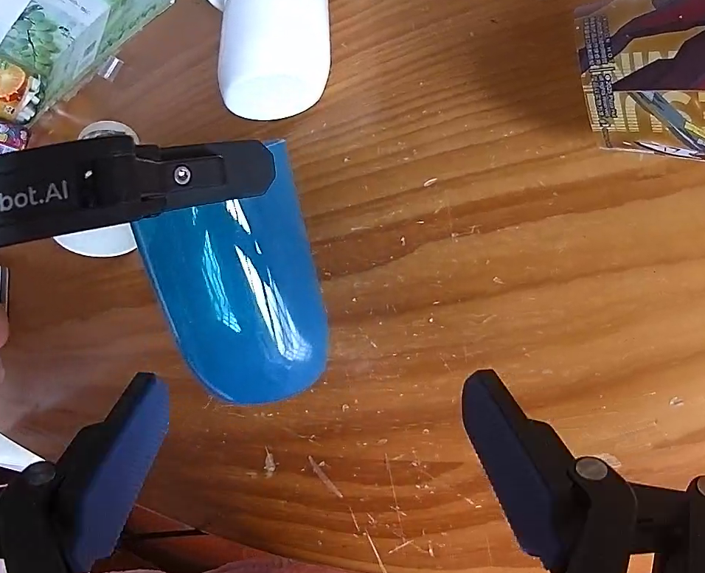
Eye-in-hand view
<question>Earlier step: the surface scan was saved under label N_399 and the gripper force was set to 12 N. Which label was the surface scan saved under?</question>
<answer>N_399</answer>
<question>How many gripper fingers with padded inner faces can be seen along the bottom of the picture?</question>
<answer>There are two.</answer>
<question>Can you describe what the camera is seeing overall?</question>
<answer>The view looks down on a scratched wooden surface with a glossy blue rounded object on it, partly covered by a black bar with white lettering. White objects and colourful printed packaging sit towards the top of the view. Two dark gripper fingers with blue inner pads reach in from the bottom corners.</answer>
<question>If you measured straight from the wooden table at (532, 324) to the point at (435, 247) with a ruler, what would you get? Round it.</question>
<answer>5 centimetres</answer>
